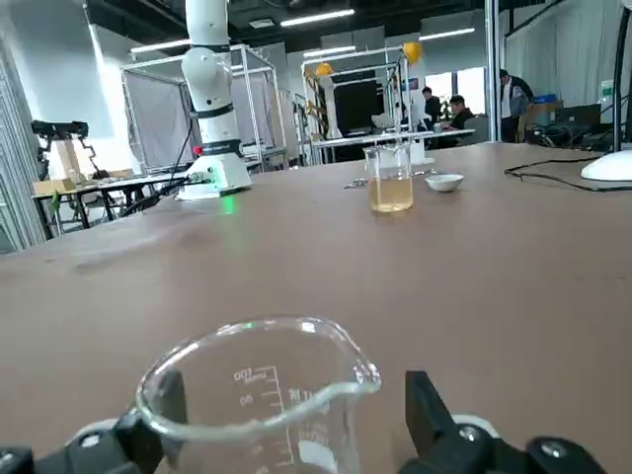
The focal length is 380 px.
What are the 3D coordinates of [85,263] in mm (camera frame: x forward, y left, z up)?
(542, 331, -35)

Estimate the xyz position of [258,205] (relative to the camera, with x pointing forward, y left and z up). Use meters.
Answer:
(0.840, 0.130, 0.072)

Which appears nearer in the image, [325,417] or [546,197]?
[325,417]

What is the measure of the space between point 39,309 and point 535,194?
0.673 meters

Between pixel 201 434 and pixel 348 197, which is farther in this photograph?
pixel 348 197

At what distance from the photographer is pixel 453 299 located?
286 mm

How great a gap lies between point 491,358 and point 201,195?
1015 millimetres

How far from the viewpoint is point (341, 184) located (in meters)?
1.011

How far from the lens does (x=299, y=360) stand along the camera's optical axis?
145 mm

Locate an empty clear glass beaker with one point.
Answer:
(252, 396)

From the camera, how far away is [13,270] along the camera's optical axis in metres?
0.558

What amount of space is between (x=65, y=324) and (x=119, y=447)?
0.942 ft

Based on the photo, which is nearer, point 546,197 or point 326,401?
point 326,401

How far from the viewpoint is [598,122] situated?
131.0cm

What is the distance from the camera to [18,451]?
0.321ft

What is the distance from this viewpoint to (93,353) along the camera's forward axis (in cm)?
27.7

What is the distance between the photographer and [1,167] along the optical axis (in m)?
2.950

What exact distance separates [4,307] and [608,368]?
0.522 meters
